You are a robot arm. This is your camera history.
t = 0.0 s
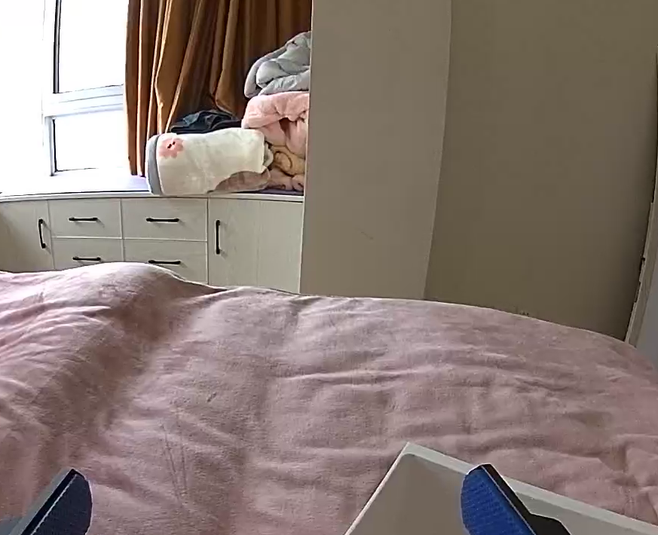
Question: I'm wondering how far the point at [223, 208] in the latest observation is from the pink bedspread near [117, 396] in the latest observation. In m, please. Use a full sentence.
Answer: distance from the pink bedspread near [117, 396] in the latest observation to the point at [223, 208] in the latest observation is roughly 1.22 m

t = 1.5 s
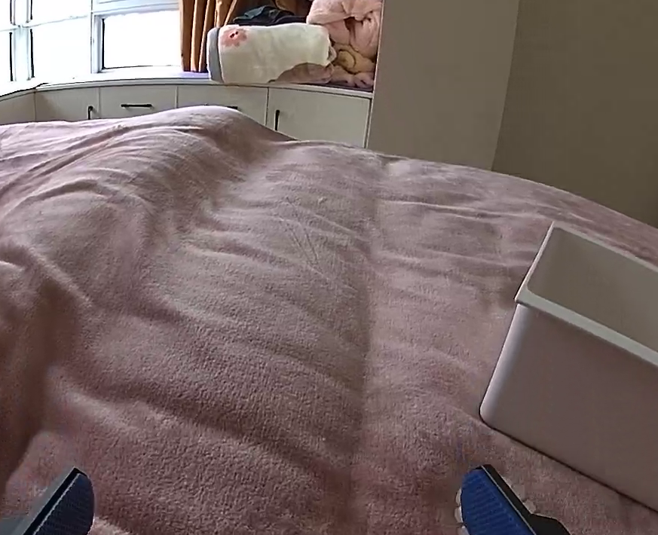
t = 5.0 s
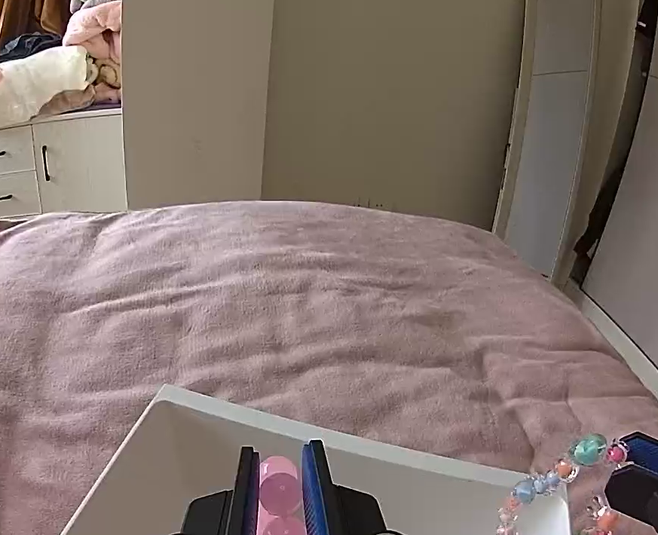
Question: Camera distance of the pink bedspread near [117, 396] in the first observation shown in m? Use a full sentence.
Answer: Looking through the camera, the pink bedspread near [117, 396] in the first observation shown is about 0.50 m away.

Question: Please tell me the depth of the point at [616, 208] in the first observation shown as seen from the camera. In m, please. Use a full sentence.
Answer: Along the camera's viewing axis, the point at [616, 208] in the first observation shown is 1.36 m out.

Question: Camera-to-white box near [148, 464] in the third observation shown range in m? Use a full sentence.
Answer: The white box near [148, 464] in the third observation shown has a depth from the camera of 0.27 m.

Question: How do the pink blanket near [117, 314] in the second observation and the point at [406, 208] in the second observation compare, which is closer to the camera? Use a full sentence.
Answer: Comparing the pink blanket near [117, 314] in the second observation and the point at [406, 208] in the second observation, the smaller distance from the camera belongs to the pink blanket near [117, 314] in the second observation.

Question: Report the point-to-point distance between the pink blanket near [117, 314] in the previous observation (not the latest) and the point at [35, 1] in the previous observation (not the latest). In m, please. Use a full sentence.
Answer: distance from the pink blanket near [117, 314] in the previous observation (not the latest) to the point at [35, 1] in the previous observation (not the latest) is roughly 2.85 m

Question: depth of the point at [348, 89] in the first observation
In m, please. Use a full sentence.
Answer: The estimated depth of the point at [348, 89] in the first observation from the camera is 1.22 m.

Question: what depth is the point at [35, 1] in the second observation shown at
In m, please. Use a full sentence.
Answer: The z-distance from the camera to the point at [35, 1] in the second observation shown is 2.01 m.

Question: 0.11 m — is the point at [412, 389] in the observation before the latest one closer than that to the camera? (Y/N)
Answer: N.

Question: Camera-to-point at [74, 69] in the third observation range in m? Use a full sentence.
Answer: From the lens, the point at [74, 69] in the third observation is about 1.25 m away.

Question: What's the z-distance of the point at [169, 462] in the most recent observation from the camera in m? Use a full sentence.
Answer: The camera depth at the point at [169, 462] in the most recent observation is 0.30 m.

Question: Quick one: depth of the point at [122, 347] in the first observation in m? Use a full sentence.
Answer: The camera sees the point at [122, 347] in the first observation at a depth of 0.58 m.

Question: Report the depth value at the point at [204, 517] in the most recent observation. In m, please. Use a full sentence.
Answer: Relative to the camera, the point at [204, 517] in the most recent observation sits at a depth of 0.08 m.

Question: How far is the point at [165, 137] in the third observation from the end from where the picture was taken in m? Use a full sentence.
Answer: The point at [165, 137] in the third observation from the end has a depth from the camera of 1.63 m.

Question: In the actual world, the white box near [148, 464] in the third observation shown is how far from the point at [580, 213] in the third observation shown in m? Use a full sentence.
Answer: The actual distance between the white box near [148, 464] in the third observation shown and the point at [580, 213] in the third observation shown is close to 1.90 m.

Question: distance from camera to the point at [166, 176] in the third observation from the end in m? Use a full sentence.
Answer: In camera coordinates, the point at [166, 176] in the third observation from the end has a depth of 1.60 m.

